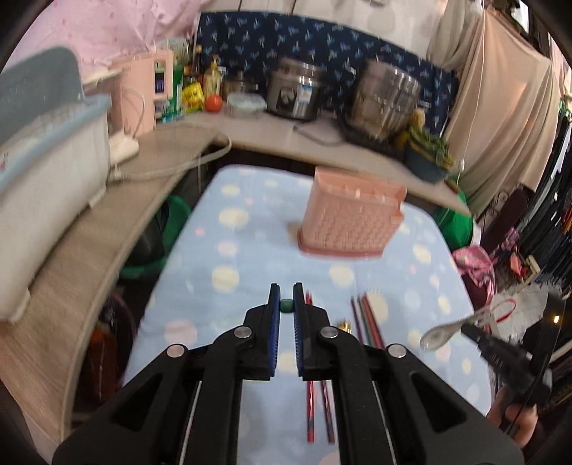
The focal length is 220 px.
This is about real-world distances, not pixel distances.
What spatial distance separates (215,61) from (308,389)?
1.147 m

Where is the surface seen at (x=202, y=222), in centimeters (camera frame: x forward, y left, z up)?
(41.3, 16.5, 2.0)

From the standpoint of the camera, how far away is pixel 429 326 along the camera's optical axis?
33.3 centimetres

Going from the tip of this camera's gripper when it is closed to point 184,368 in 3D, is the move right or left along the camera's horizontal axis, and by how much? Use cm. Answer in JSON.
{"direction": "left", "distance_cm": 3.2}

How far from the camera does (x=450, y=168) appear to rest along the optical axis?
0.687 metres

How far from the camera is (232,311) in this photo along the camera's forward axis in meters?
0.303

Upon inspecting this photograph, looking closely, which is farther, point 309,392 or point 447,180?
point 447,180

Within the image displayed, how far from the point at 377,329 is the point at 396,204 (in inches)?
8.28

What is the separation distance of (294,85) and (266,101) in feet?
0.491

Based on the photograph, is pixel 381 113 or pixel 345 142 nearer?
pixel 381 113

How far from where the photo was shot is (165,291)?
29.6 cm

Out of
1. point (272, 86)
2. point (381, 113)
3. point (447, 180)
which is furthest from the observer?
point (447, 180)

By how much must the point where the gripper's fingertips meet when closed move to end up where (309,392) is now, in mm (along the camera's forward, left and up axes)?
(107, -31, -181)

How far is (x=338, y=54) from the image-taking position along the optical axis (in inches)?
31.62

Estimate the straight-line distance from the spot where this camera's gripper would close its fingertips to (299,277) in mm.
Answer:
244

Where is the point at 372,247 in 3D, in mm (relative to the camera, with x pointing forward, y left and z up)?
(412, -171, -30)

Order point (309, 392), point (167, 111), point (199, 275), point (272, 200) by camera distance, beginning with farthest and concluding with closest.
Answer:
1. point (167, 111)
2. point (272, 200)
3. point (199, 275)
4. point (309, 392)

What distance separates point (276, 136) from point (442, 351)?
0.749 meters

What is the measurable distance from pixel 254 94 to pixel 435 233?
0.883 metres

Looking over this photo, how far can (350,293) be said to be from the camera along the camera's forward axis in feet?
1.191

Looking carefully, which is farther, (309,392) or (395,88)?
(395,88)

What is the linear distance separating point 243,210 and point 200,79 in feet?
2.470

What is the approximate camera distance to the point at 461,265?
0.867 meters

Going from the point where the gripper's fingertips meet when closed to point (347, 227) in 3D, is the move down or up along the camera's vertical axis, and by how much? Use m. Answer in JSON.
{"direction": "up", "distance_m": 0.043}

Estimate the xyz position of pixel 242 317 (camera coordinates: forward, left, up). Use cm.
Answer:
(30.0, 6.5, -12.5)

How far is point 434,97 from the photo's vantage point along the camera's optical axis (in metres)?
0.812

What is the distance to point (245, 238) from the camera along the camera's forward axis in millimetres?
405
